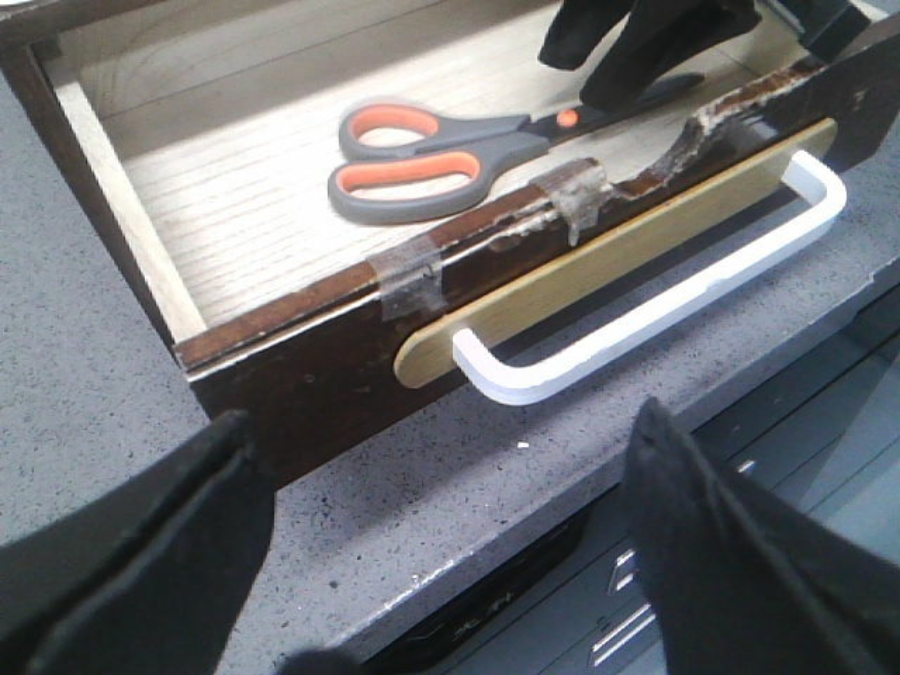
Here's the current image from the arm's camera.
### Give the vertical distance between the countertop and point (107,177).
It's 17.0 cm up.

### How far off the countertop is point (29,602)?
Its height is 25.2 cm.

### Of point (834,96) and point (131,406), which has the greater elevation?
Point (834,96) is higher.

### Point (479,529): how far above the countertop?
It's 0.0 cm up.

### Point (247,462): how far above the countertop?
It's 22.6 cm up.

